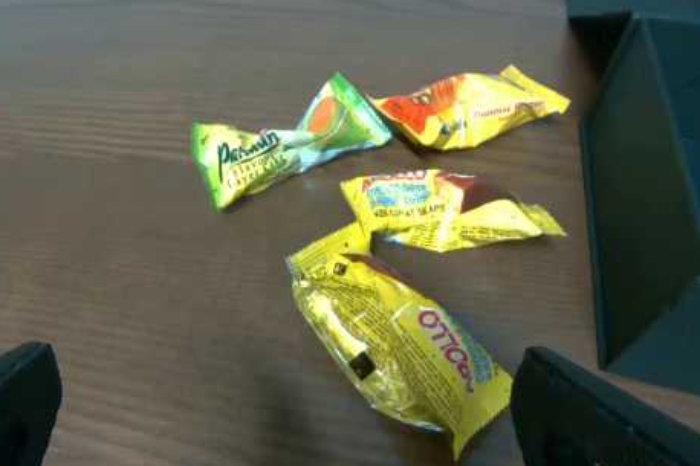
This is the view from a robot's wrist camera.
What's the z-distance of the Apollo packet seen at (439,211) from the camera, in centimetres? 26.5 centimetres
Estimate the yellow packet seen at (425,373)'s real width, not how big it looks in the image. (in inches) 2.0 inches
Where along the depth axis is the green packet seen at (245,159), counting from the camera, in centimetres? 29.3 centimetres
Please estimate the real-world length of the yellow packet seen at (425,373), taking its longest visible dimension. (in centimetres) 10.4 centimetres
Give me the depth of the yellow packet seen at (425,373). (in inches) 7.9 inches
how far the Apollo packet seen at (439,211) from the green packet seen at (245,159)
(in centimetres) 11.3 centimetres
